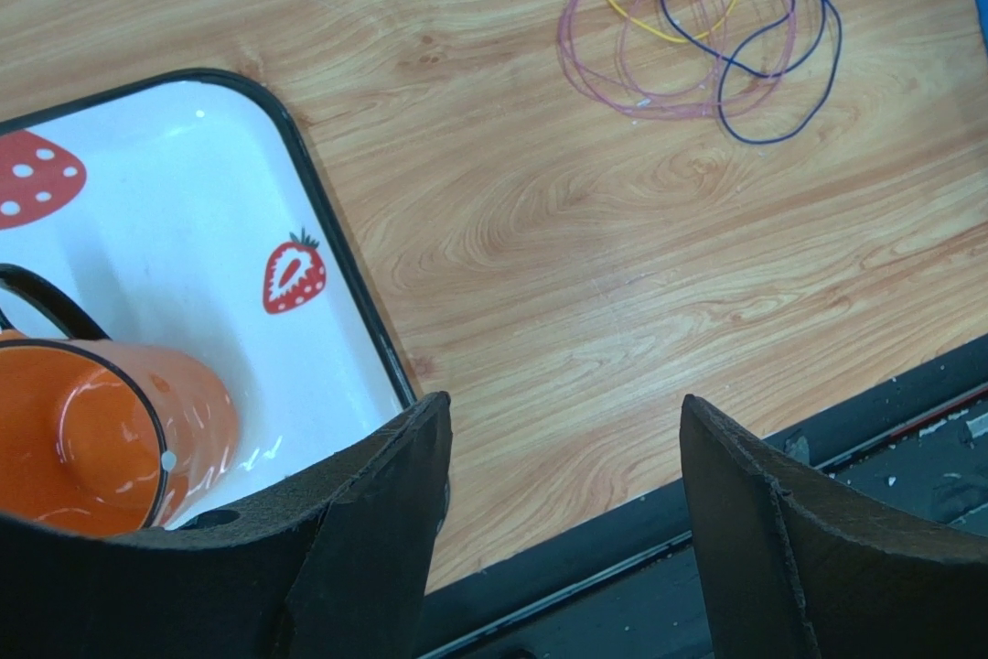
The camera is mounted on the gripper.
Quick check: is the orange mug near [106, 419] more than 5 inches away from the fingertips on the gripper, as the crow flies? Yes or no?
Answer: yes
Spatially speaking, is the gripper on the right-hand side of the strawberry-print tray near [151, 199]? Yes or no?
Answer: yes
Advancing 5 inches: do the gripper fingertips stop short of the strawberry-print tray near [151, 199]? Yes or no?
Answer: yes
Considering only the image's vertical axis, to reach the strawberry-print tray near [151, 199], which way does the orange mug near [106, 419] need to move?
Answer: up
